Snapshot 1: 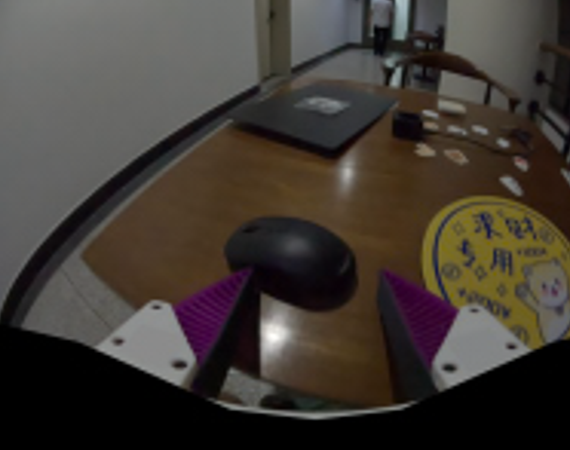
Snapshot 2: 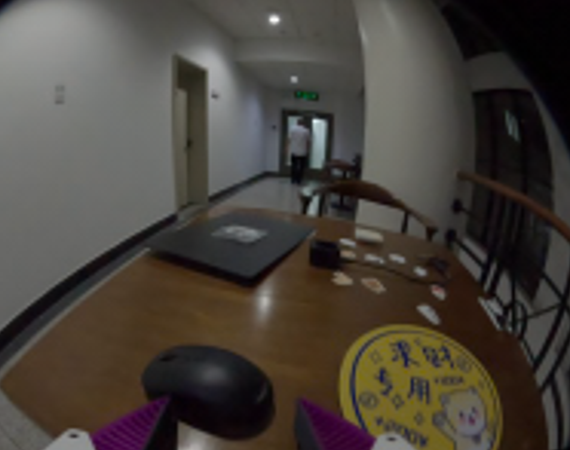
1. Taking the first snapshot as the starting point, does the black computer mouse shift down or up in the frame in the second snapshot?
Down
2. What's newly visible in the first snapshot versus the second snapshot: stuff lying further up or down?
Down
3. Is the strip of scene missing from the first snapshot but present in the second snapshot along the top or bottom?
Top
